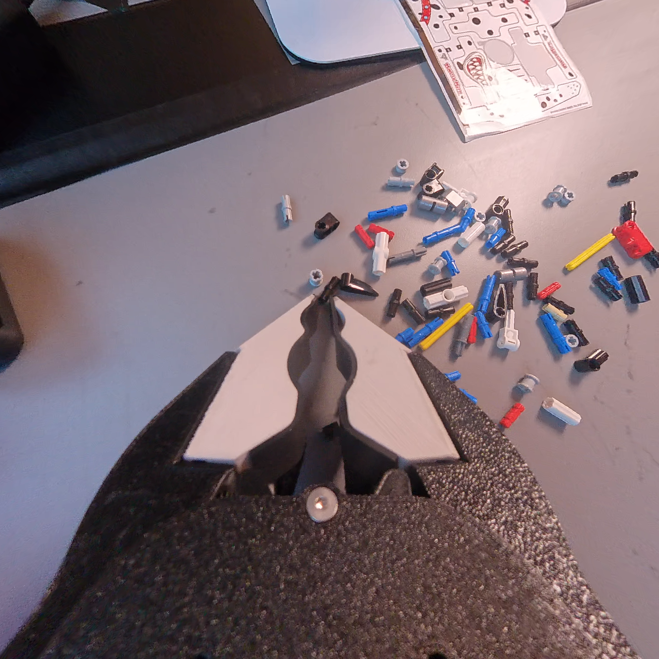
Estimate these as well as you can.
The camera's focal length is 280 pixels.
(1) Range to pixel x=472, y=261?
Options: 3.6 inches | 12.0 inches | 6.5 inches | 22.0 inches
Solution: 6.5 inches
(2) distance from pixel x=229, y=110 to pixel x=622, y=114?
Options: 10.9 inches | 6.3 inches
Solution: 10.9 inches
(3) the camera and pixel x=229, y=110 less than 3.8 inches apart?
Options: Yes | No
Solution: No
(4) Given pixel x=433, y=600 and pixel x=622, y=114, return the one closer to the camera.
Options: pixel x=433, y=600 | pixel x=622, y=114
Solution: pixel x=433, y=600
